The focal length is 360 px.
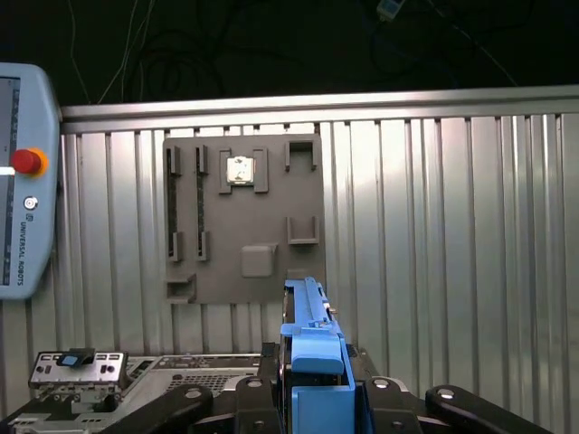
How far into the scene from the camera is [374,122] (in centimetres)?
47.8

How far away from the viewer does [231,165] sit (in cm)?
45.4

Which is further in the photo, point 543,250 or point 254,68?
point 254,68

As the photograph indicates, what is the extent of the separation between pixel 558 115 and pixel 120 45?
1407 mm

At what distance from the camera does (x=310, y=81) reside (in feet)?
4.32

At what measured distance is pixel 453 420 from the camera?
0.10m

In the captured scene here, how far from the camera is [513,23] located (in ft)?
4.29

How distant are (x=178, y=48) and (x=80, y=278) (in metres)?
1.12

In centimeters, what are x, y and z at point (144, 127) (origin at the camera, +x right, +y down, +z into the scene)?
(-19.4, -12.7, 47.5)

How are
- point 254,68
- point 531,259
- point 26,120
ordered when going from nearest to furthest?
point 26,120
point 531,259
point 254,68

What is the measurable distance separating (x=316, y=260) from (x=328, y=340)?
340 mm

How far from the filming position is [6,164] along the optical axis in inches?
17.44

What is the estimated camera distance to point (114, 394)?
35.2cm

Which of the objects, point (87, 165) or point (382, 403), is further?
point (87, 165)

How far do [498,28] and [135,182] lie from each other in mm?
1445

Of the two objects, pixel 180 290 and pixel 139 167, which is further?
pixel 139 167

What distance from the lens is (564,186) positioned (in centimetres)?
47.5

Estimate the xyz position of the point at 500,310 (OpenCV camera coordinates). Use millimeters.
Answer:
(283, 119, 474)

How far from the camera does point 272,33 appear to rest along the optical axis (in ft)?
4.30

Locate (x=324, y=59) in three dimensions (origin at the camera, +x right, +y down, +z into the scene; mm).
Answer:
(128, -601, 1314)

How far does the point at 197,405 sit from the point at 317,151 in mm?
398

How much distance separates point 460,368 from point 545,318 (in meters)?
0.13

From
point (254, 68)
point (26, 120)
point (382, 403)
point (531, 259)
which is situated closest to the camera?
point (382, 403)
